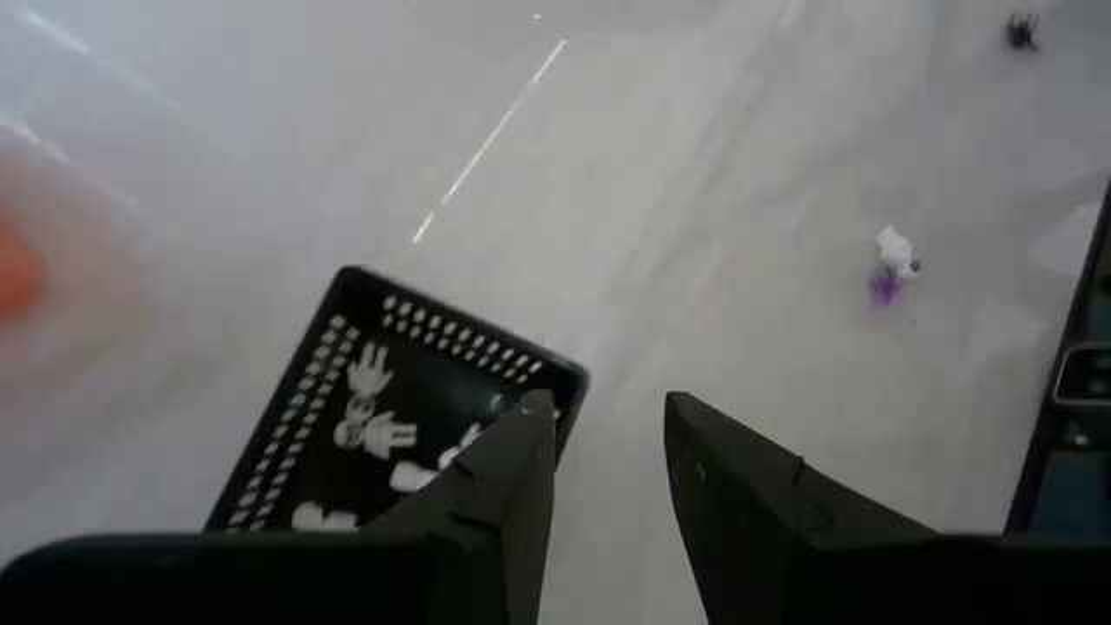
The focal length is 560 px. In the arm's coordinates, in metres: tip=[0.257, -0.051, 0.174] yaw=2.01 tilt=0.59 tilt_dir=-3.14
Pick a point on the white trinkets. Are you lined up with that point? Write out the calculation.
White trinkets: at (375, 426)
Where the gripper would land: (483, 419)
Offset right in the picture: about -0.051 m
Offset up in the picture: about -0.003 m
Picture right, in the arm's axes = (cos(yaw), sin(yaw)) = (cos(2.01), sin(2.01)) = (-0.425, 0.905)
Picture up, in the arm's axes = (-sin(yaw), cos(yaw)) = (-0.905, -0.425)
Move = offset right * picture right + offset up * picture up = -0.051 * (-0.425, 0.905) + (-0.003) * (-0.905, -0.425) = (0.024, -0.045) m
Target = tip + move = (0.257, -0.051) + (0.024, -0.045) = (0.281, -0.096) m
Distance to move = sqrt(0.024^2 + (-0.045)^2) = 0.051 m
Lined up (within 0.02 m)? 0.051 >= 0.02, so no
